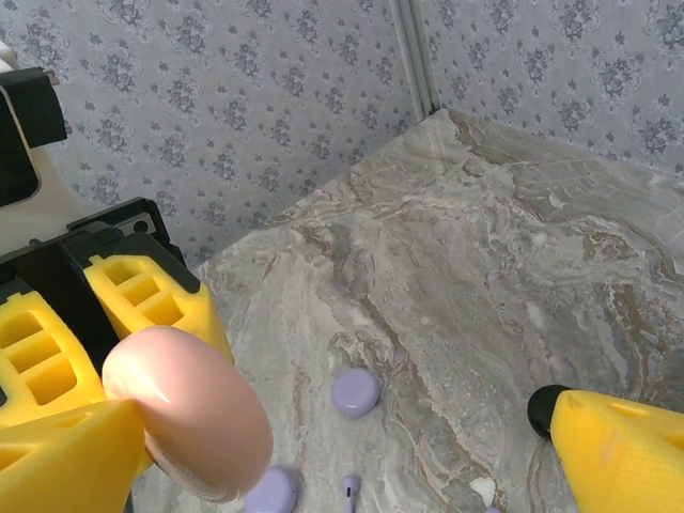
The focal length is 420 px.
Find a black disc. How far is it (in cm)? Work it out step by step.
Position in the image: (542, 401)
Opposite edges: (535, 430), (553, 385)
Apparent span = sqrt((553 - 535)^2 + (430 - 385)^2) = 48 px
Real span: about 4.1 cm
Depth = focal length * real span / apparent span = 420 * 4.1 / 48 = 35.9 cm
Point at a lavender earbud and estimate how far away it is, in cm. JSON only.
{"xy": [350, 485], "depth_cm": 36.3}
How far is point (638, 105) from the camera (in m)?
0.502
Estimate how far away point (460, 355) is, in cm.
42.7
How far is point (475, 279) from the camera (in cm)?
48.7
